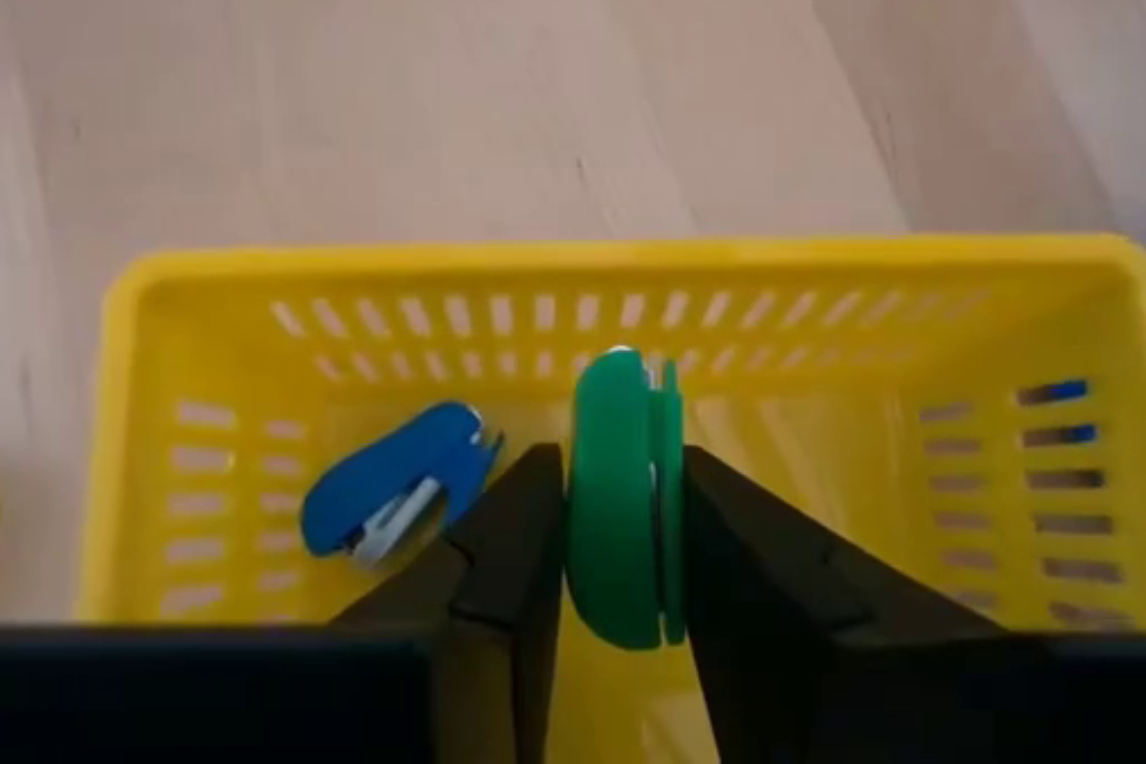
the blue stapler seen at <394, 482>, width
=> Probably around 1.7 centimetres.
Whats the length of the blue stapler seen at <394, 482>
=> My estimate is 3.9 centimetres.
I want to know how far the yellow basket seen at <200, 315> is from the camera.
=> It's 11.7 centimetres away.
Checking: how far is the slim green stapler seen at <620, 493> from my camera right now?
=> It's 9.2 centimetres away.
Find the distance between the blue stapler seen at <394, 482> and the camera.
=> About 14.1 centimetres.
